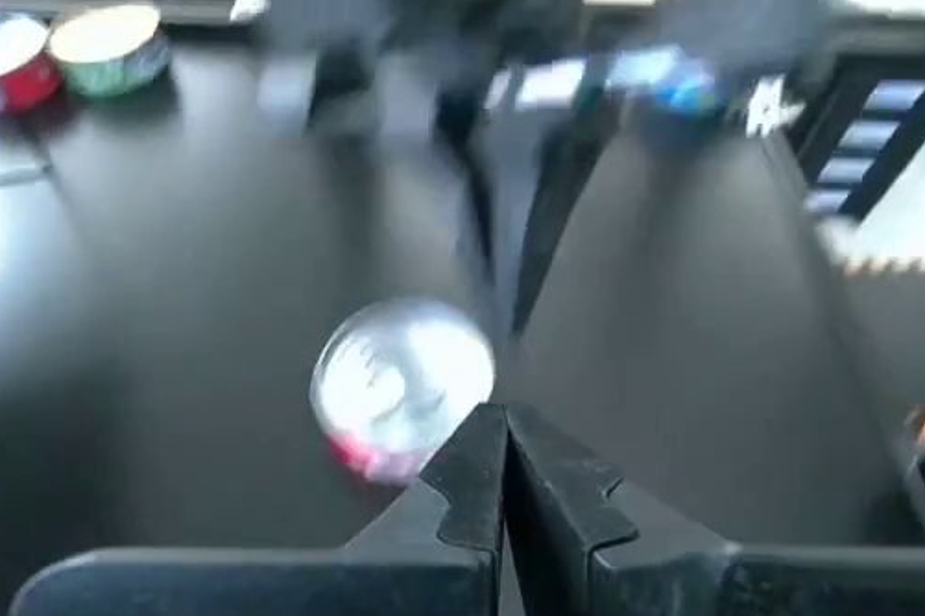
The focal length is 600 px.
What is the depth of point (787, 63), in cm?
12.4
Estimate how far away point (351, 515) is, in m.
0.290
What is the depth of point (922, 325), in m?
1.349
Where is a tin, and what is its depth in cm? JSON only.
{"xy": [109, 45], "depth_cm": 48.5}
